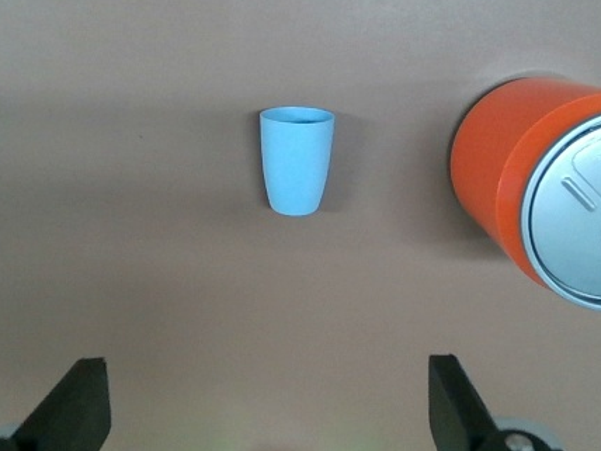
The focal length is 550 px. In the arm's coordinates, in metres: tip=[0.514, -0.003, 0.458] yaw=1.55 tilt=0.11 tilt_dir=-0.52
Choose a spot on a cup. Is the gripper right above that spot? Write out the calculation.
Cup: pixel (296, 132)
Going straight down, the gripper lands at: (311, 141)
Gap right in the picture ≈ -0.015 m
Gap up in the picture ≈ 0.010 m
Picture right, in the arm's axes = (cos(yaw), sin(yaw)) = (cos(1.55), sin(1.55)) = (0.021, 1.000)
Picture up, in the arm's axes = (-sin(yaw), cos(yaw)) = (-1.000, 0.021)
Move = gap right × picture right + gap up × picture up = -0.015 × (0.021, 1.000) + 0.010 × (-1.000, 0.021) = (-0.010, -0.015) m
New position = tip + move = (0.514, -0.003) + (-0.010, -0.015) = (0.504, -0.018) m
Length of the move = √((-0.010)² + (-0.015)²) = 0.018 m
Lined up (within 0.02 m)? 0.018 < 0.02, so yes
